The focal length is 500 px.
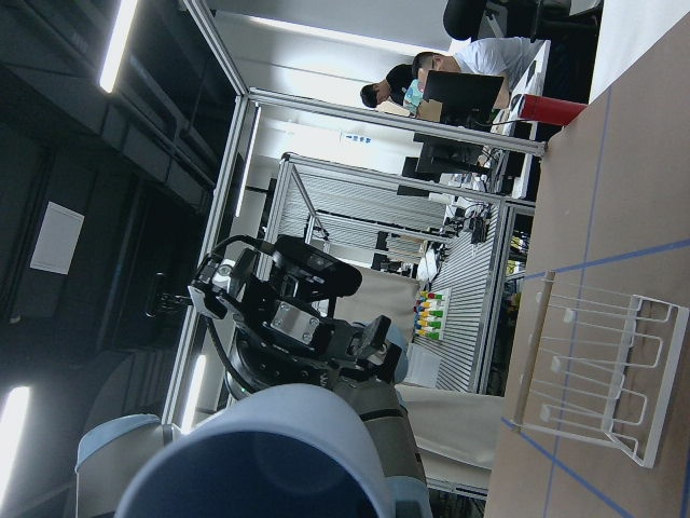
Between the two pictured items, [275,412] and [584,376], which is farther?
[584,376]

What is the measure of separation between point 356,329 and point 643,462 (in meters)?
0.510

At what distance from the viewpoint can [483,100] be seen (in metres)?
2.226

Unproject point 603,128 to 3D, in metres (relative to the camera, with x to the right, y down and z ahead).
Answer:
(0.557, -0.277, 1.073)

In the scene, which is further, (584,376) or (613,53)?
(613,53)

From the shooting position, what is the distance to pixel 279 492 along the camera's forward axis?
206 millimetres

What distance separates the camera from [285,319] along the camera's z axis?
1.375 ft

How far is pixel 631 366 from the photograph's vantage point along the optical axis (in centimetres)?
78.2

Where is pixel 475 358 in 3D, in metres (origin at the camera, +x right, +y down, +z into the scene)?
(0.528, 0.410, 2.007)

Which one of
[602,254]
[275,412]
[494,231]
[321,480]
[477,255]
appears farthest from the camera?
[477,255]

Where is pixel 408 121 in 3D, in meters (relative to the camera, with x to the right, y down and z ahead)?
(0.188, -0.407, 1.492)

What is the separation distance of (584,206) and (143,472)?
113.2 centimetres

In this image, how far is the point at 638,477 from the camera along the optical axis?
2.302 ft

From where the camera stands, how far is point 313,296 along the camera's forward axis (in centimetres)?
50.4

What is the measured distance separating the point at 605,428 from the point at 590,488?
10.7 centimetres

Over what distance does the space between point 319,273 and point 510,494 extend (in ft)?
3.293

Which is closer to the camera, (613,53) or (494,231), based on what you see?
(613,53)

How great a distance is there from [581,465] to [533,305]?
1.635 feet

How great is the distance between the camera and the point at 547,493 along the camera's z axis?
99.2 cm

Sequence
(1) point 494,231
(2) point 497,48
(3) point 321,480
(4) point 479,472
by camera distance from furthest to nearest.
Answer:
(2) point 497,48, (1) point 494,231, (4) point 479,472, (3) point 321,480

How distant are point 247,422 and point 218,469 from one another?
0.173 feet

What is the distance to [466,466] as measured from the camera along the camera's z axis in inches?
66.64

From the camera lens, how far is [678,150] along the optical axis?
2.525 feet
